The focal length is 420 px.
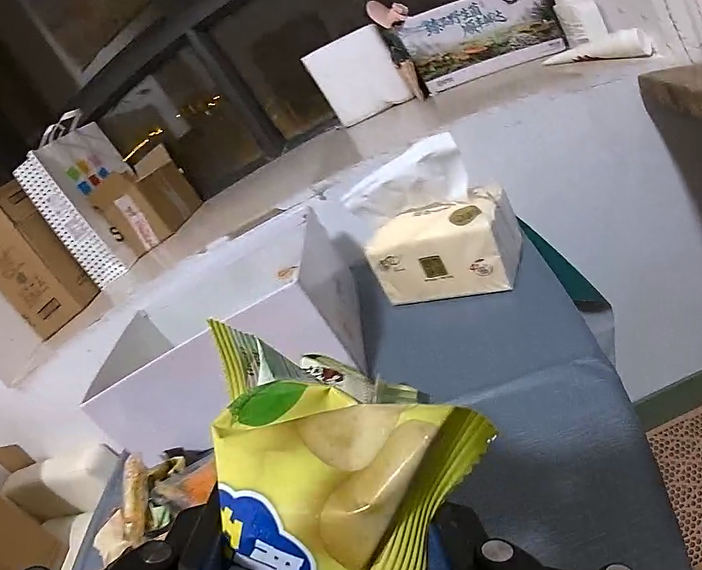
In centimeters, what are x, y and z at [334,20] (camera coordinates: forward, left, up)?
(89.4, 2.8, 65.6)

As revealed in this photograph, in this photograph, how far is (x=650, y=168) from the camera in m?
0.471

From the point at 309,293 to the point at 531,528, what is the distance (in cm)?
23.2

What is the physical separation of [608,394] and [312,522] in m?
0.246

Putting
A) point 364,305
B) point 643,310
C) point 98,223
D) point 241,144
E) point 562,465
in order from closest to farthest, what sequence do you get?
point 562,465, point 364,305, point 643,310, point 98,223, point 241,144

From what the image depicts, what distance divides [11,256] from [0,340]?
0.736ft

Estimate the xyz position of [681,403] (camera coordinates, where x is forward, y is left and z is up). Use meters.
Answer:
(0.670, -0.709, -0.207)

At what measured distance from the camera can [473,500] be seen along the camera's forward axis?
22.9 cm

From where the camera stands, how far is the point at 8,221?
29.40 inches

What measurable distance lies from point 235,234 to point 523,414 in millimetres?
446

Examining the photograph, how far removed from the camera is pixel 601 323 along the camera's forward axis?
1.949 feet

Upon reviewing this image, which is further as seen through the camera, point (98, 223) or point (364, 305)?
point (98, 223)

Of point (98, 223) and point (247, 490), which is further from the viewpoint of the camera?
point (98, 223)

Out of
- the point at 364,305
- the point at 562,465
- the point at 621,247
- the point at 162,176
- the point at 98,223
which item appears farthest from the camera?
the point at 162,176

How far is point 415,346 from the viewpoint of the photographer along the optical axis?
0.384m

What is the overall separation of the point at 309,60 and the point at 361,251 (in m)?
0.469

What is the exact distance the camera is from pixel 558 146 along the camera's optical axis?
479 millimetres

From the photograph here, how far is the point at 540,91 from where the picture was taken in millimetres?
455

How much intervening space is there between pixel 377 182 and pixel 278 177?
15.99 inches

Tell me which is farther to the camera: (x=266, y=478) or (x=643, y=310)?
(x=643, y=310)

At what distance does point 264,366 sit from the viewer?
12.7 cm

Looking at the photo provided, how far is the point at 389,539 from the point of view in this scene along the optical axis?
0.259ft

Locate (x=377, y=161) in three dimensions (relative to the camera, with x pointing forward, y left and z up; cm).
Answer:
(51.6, -3.4, 15.6)
